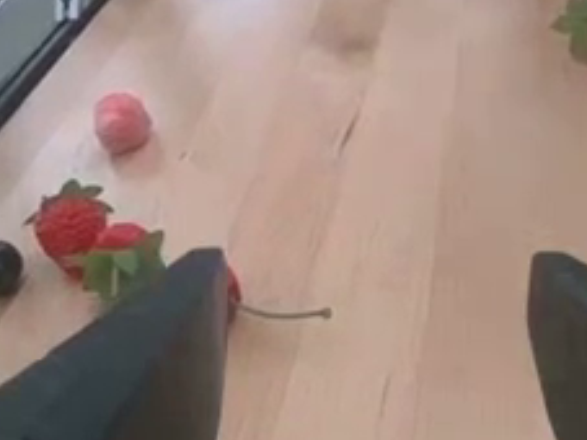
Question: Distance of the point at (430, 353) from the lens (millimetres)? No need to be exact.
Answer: 302 mm

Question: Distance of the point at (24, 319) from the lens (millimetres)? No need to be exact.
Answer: 373 mm

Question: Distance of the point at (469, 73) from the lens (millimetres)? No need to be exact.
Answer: 438 mm

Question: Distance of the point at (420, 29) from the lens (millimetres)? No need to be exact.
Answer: 490 mm

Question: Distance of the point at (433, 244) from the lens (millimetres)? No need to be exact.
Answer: 344 mm

